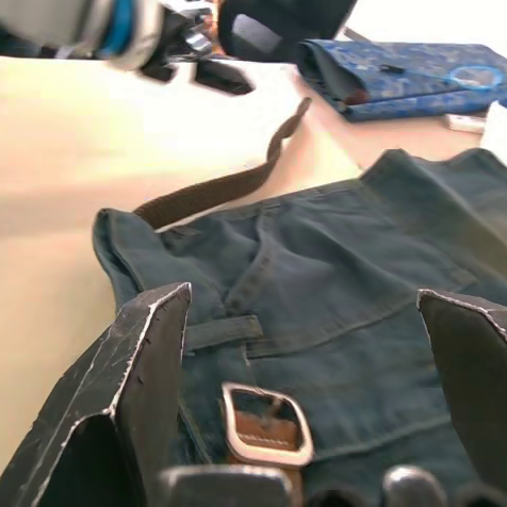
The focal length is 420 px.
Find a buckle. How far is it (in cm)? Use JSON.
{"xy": [248, 453], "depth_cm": 17.2}
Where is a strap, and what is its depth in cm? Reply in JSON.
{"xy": [167, 209], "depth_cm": 31.6}
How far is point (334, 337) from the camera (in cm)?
25.9
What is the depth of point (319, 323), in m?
0.27
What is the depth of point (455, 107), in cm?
59.6
